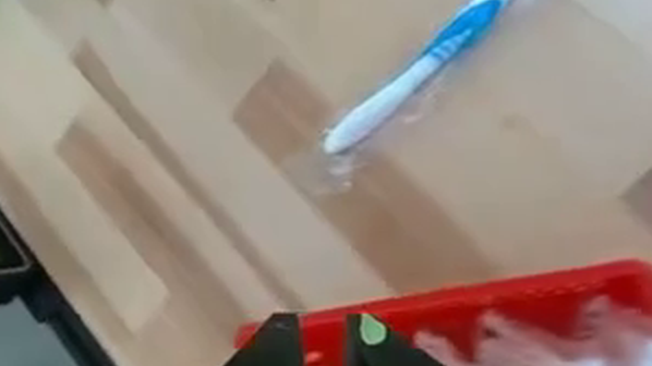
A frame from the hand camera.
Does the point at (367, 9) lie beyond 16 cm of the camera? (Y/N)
Y.
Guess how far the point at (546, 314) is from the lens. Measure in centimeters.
24.2 cm.
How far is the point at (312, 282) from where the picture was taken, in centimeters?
32.5 cm.
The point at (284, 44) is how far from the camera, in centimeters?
33.6 cm.
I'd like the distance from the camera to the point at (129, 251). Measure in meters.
0.366 m.
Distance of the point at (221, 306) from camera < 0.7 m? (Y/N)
Y.
